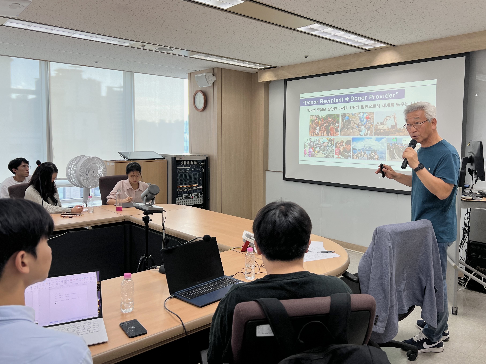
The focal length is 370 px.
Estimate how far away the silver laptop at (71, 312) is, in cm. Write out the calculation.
Opposite edges: (25, 304), (102, 304)
Real size parallel to the image plane ≈ 29.9 cm
Apparent size = 102 − 25 = 77 px
Distance from the camera = focal length × real size / apparent size = 370 × 29.9 / 77 = 143.7 cm
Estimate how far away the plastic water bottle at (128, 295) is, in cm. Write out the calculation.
Opposite edges: (127, 272), (127, 312)
Real size parallel to the image plane ≈ 18.6 cm
Apparent size = 312 − 272 = 40 px
Distance from the camera = focal length × real size / apparent size = 370 × 18.6 / 40 = 172.1 cm
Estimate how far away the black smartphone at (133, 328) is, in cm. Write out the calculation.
Opposite edges: (119, 324), (147, 332)
Real size parallel to the image plane ≈ 11.5 cm
Apparent size = √((147 − 119)² + (332 − 324)²) = 29 px
Distance from the camera = focal length × real size / apparent size = 370 × 11.5 / 29 = 146.7 cm
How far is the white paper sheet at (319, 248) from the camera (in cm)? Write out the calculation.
Opposite edges: (303, 260), (339, 255)
Real size parallel to the image plane ≈ 24.4 cm
Apparent size = √((339 − 303)² + (260 − 255)²) = 36 px
Distance from the camera = focal length × real size / apparent size = 370 × 24.4 / 36 = 250.8 cm
